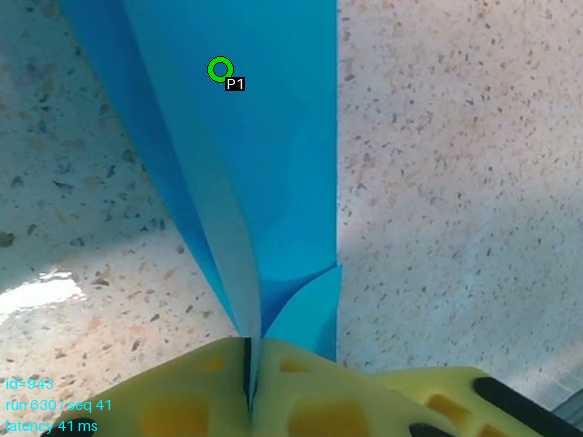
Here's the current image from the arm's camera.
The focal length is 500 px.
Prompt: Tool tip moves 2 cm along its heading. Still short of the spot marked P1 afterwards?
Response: yes

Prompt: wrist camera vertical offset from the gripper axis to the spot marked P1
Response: 4.3 cm up

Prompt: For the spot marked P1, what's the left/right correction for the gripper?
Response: 0.8 cm left

